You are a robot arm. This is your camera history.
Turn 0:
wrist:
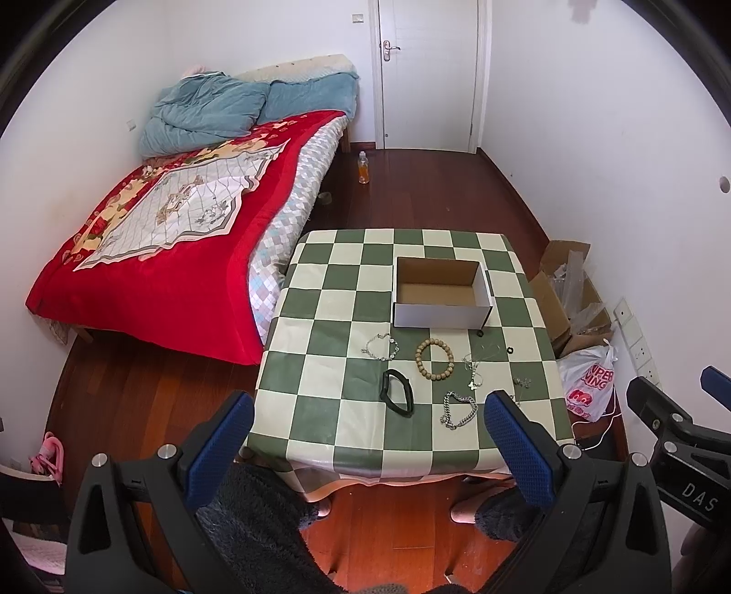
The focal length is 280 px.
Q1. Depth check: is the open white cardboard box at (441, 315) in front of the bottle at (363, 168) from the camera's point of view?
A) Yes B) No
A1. A)

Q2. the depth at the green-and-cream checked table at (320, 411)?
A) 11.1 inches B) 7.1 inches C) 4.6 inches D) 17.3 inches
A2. D)

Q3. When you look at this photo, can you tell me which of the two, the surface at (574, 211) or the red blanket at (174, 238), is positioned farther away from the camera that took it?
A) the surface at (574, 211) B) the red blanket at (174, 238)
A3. A)

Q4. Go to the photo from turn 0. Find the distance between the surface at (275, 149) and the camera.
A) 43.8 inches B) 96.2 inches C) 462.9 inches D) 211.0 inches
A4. A)

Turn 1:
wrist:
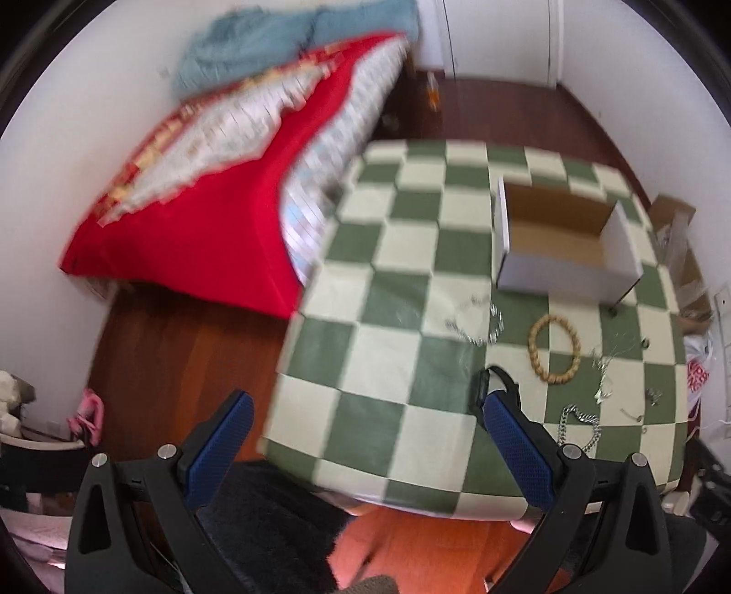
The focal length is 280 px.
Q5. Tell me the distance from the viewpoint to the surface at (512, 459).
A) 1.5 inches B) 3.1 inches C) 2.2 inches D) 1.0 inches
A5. B)

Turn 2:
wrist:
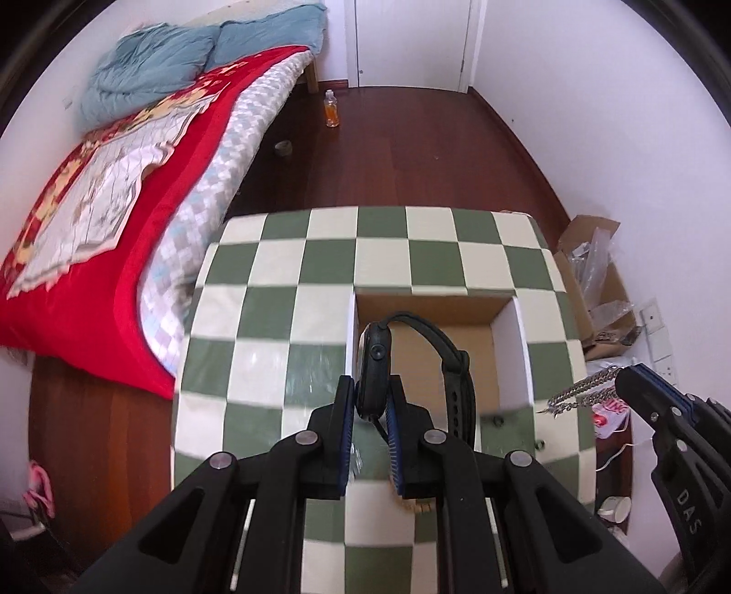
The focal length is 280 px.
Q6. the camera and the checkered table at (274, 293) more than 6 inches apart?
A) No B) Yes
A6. B)

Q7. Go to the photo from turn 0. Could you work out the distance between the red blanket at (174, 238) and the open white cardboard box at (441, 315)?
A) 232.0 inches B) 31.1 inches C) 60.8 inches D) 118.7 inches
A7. B)

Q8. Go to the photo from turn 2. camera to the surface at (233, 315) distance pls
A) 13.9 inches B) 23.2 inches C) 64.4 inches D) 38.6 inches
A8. A)

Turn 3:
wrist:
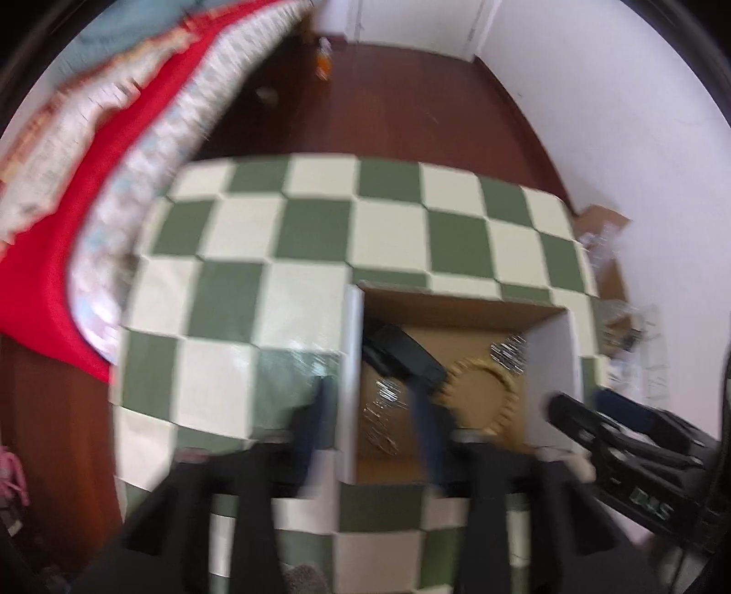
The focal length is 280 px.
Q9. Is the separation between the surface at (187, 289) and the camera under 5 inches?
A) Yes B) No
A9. B)

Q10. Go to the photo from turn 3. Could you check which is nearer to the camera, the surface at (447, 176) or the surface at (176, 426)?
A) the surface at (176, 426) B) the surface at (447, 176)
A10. A)

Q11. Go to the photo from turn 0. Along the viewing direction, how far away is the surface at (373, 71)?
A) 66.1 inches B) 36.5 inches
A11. A)

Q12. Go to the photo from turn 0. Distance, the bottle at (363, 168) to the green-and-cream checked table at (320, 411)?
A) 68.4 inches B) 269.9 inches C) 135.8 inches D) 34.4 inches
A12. A)

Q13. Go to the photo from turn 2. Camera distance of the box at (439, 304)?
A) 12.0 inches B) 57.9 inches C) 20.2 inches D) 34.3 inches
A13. A)

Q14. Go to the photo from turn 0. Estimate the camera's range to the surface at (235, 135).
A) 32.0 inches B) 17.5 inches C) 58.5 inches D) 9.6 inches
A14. C)

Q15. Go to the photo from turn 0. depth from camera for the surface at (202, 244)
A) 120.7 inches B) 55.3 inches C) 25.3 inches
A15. C)

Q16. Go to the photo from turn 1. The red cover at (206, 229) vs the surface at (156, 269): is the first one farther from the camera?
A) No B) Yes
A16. A)

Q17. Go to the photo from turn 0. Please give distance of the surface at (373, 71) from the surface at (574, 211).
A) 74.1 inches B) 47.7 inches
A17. A)

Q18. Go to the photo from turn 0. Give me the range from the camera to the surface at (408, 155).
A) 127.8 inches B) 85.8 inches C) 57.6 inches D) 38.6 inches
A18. B)

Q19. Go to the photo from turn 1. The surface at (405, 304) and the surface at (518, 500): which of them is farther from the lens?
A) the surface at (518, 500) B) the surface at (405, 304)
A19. B)

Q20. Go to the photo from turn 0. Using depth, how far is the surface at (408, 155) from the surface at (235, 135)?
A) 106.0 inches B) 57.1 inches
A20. B)

